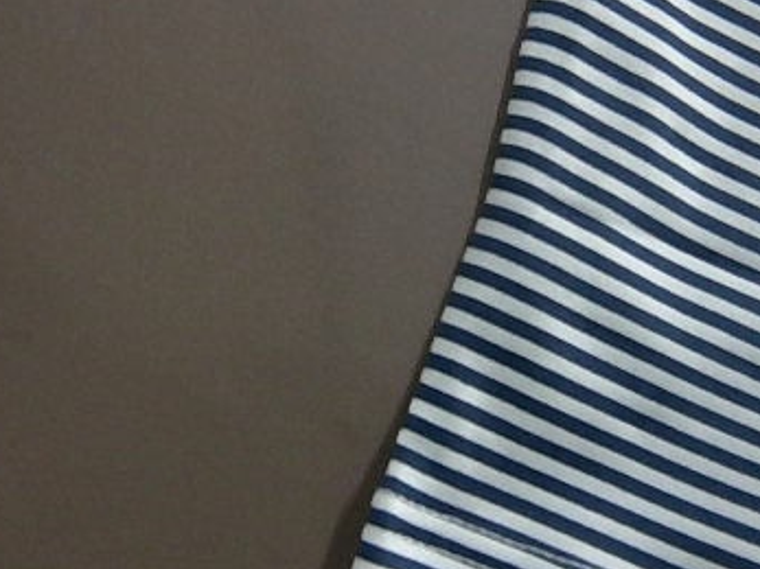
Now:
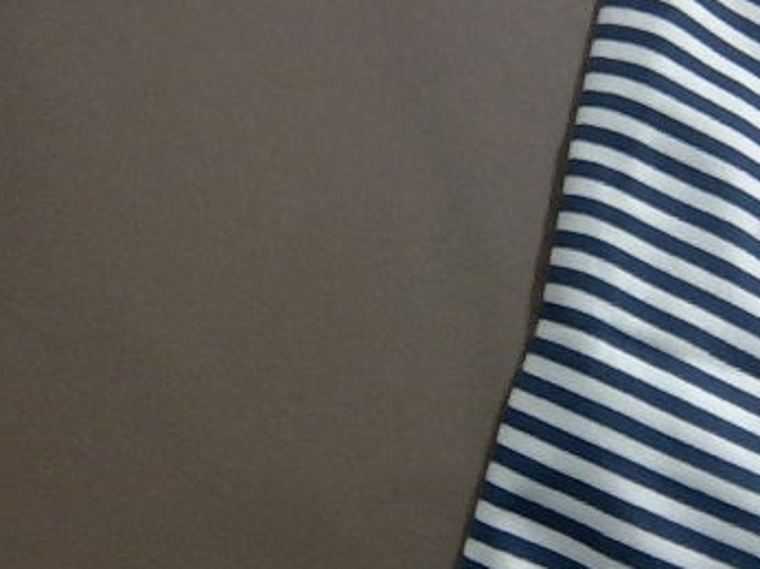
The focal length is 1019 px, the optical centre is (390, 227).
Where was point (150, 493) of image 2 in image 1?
[159, 320]
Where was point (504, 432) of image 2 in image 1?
[459, 281]
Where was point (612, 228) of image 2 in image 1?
[554, 114]
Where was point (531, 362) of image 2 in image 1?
[482, 224]
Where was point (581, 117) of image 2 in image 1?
[531, 21]
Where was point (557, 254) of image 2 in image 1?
[507, 135]
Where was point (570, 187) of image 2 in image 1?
[520, 79]
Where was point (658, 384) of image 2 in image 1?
[585, 243]
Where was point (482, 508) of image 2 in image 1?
[437, 343]
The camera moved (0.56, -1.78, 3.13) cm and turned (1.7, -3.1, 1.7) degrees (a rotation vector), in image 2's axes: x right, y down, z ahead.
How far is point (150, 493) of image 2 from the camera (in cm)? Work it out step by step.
Same point in image 1: (159, 320)
Lens distortion: small
Without the rotation = (159, 320) rotated by (-1.7, 3.1, -1.7) degrees = (219, 355)
Parallax in y = 355 - 493 = -138 px
Pixels from centre = 355 - 227 = 128 px
Depth = (focal length * move down - pixels from centre * move ahead) / parallax = (1019 * (-1.78) - 128 * 3.13) / (-138) = (-1813.82 - 400.64) / (-138) = -2214.46 / (-138) = 16.0 cm
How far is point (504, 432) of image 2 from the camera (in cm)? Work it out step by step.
Same point in image 1: (459, 281)
Lens distortion: small
Without the rotation = (459, 281) rotated by (-1.7, 3.1, -1.7) degrees = (517, 309)
Parallax in y = 309 - 432 = -123 px
Pixels from centre = 309 - 227 = 82 px
Depth = (focal length * move down - pixels from centre * move ahead) / parallax = (1019 * (-1.78) - 82 * 3.13) / (-123) = (-1813.82 - 256.66) / (-123) = -2070.48 / (-123) = 16.8 cm
